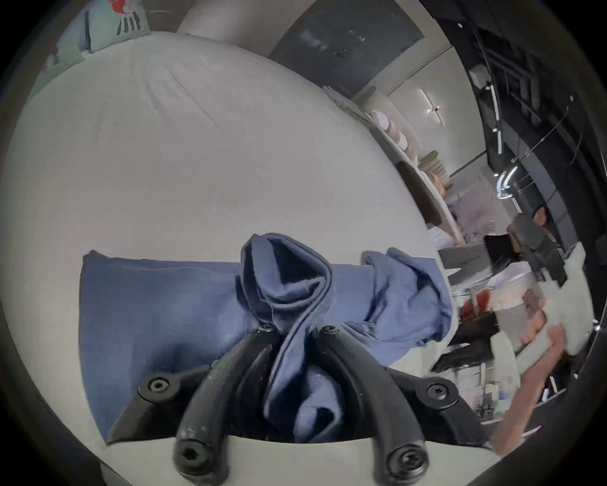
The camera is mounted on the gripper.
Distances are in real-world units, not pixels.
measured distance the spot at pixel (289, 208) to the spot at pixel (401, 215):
40.1 centimeters
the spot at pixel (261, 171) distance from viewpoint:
20.0 centimeters
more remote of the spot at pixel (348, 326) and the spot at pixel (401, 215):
The spot at pixel (401, 215)
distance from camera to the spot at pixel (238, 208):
15.9 centimeters
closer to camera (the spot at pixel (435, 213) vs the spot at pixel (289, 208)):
The spot at pixel (289, 208)
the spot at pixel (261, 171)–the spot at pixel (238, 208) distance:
6.7 centimeters
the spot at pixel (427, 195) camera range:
142.9 centimeters
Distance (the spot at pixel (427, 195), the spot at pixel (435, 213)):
19.4 centimeters
